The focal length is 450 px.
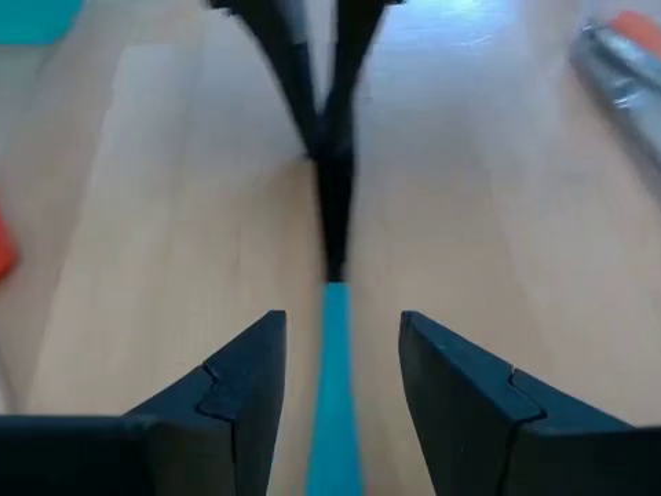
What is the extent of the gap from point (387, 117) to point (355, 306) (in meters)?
0.106

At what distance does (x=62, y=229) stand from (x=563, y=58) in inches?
10.82

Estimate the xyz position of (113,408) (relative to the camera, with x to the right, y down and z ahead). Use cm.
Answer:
(-7.8, 5.7, 15.3)

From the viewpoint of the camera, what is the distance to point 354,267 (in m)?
0.185

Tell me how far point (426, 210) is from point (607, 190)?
8.3 cm

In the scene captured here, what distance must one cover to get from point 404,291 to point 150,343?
101 mm

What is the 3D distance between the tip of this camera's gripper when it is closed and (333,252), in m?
0.081

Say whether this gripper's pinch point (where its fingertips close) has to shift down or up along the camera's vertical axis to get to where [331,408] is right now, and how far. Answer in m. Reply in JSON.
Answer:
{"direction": "down", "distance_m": 0.036}

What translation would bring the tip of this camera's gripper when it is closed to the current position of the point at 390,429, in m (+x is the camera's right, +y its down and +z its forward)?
(0.018, 0.042, 0.044)

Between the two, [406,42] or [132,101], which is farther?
[406,42]

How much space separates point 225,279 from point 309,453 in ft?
0.244

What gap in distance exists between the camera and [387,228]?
19.6cm

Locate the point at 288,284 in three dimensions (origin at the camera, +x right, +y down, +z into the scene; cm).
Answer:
(-1.7, 1.5, 18.1)

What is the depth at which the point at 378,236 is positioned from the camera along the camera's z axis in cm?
19.4

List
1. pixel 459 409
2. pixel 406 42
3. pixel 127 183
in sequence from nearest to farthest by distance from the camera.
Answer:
1. pixel 459 409
2. pixel 127 183
3. pixel 406 42

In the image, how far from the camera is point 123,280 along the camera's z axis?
0.179m

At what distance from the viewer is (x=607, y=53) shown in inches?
9.85

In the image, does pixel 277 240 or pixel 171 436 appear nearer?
pixel 171 436

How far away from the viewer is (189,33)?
26.4 cm

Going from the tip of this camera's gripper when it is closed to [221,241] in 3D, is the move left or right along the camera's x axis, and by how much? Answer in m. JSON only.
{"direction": "left", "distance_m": 0.050}

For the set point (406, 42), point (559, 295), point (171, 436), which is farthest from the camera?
point (406, 42)

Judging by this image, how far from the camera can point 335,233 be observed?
19.3cm

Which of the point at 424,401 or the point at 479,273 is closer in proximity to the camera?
the point at 424,401

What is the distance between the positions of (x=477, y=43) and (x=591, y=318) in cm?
16.8

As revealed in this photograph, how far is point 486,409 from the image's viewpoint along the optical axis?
66mm

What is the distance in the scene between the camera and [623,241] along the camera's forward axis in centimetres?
19.5

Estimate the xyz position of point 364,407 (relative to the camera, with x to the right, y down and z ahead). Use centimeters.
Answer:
(1.2, 5.6, 15.7)
